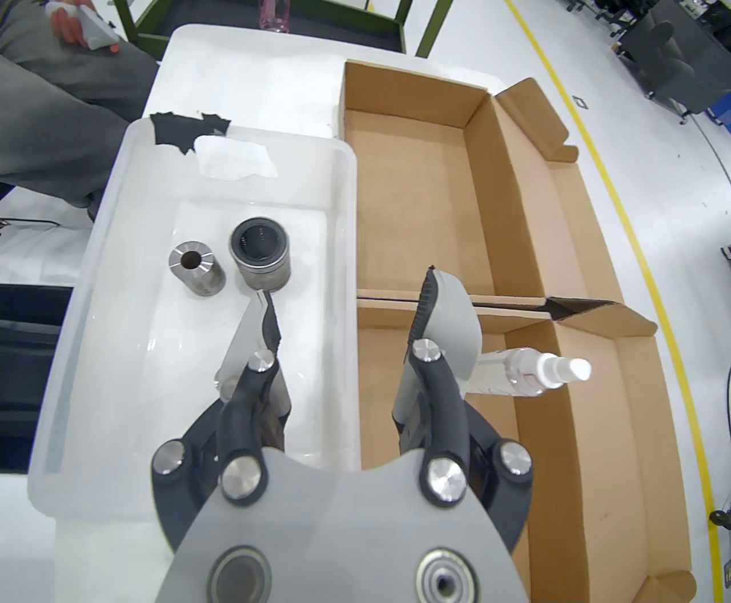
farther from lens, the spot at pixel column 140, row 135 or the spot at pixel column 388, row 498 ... spot at pixel column 140, row 135
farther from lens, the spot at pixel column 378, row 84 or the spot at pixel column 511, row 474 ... spot at pixel column 378, row 84
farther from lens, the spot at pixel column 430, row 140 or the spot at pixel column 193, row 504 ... spot at pixel column 430, row 140
